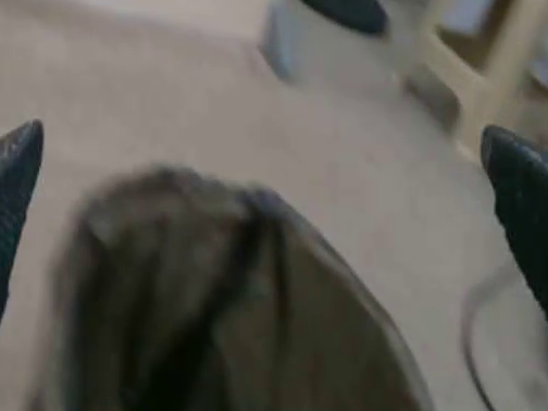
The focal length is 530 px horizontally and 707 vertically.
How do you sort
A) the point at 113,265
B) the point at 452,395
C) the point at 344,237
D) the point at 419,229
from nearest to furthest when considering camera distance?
the point at 113,265, the point at 452,395, the point at 344,237, the point at 419,229

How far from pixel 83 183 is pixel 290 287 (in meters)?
0.45

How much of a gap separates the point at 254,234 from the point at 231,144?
608 mm

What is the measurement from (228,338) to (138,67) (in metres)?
0.71

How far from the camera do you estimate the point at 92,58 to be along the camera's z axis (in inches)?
39.48

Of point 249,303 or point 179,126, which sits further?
point 179,126

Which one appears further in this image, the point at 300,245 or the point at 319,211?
the point at 319,211

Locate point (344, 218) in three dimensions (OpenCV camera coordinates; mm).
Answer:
(122, 15, 997)

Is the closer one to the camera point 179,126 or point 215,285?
point 215,285

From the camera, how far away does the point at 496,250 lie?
1157 millimetres

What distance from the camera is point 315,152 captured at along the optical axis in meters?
1.12

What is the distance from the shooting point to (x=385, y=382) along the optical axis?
0.40 metres

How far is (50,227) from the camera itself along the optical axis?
2.232 feet

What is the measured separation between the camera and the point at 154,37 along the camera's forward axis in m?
1.17

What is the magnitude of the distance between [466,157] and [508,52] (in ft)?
0.70

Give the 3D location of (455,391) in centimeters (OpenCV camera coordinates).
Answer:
(24.6, 19.1, 79.9)

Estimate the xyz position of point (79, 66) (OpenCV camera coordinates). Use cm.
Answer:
(-36.7, -19.6, 96.5)

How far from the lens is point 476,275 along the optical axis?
1.05 m

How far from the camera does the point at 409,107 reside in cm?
153.1

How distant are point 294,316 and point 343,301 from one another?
0.04m

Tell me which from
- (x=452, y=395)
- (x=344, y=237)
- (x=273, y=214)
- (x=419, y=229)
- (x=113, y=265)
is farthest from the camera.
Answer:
(x=419, y=229)

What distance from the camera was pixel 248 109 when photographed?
1125 millimetres

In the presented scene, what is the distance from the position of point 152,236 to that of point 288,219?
0.11m
